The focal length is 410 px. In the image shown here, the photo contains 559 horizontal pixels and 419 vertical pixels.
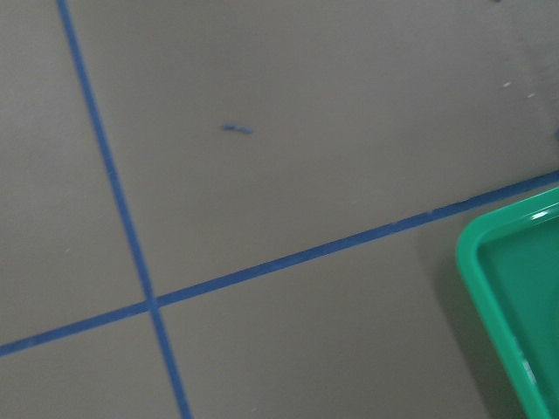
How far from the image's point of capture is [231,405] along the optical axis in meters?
0.362

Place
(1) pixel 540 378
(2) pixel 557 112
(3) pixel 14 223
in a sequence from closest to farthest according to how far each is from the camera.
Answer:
1. (1) pixel 540 378
2. (2) pixel 557 112
3. (3) pixel 14 223

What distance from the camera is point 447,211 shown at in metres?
0.363

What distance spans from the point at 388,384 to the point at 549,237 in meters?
0.190

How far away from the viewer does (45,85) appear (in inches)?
16.01

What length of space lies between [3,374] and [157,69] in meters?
0.326

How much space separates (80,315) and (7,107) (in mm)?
223

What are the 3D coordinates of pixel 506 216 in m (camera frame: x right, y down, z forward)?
(0.182, 0.005, 0.325)

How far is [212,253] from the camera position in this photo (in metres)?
0.376

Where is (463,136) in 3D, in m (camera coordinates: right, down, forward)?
(0.167, -0.068, 0.368)

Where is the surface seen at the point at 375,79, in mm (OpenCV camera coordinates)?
(90, -123, 380)

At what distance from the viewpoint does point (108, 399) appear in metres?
0.371

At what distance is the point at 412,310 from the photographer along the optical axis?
0.357 m

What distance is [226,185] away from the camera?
1.252ft

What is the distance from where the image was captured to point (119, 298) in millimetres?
379

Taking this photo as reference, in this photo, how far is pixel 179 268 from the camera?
377mm

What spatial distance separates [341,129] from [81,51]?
0.891 feet

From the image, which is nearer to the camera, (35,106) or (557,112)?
(557,112)

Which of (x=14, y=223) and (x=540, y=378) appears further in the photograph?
(x=14, y=223)

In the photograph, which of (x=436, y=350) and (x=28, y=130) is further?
(x=28, y=130)

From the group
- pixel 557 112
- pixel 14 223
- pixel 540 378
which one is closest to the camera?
pixel 540 378

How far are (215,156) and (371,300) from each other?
0.643ft

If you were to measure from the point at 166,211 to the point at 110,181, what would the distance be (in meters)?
0.064
